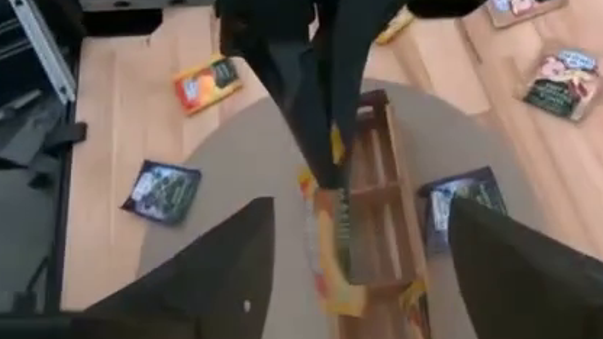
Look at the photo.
[request] Give the along-axis distance from the fingertip plane to the tray @ column 379, row 187.
[reply] 24.9 cm
[request] distance left right from fingers to the tray @ column 379, row 187?
[reply] Right 3.5 cm
